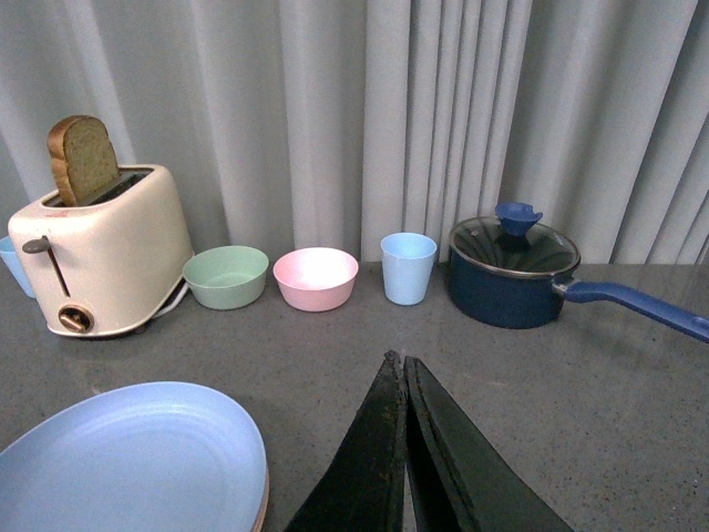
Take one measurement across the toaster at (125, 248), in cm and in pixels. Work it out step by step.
True span ≈ 21.0 cm
Opposite edges: (31, 284), (186, 225)
Apparent span = √((186 - 31)² + (284 - 225)²) = 166 px
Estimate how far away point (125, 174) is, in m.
0.61
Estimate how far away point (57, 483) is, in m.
0.36
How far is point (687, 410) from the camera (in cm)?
45.6
